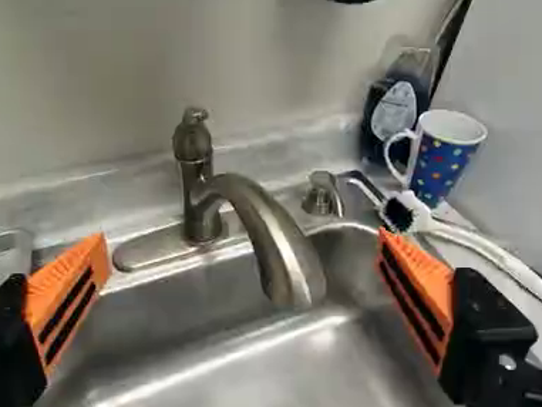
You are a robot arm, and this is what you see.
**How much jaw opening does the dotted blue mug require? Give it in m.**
about 0.097m

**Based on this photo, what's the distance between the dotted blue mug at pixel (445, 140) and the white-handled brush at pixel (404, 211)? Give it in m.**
about 0.115m

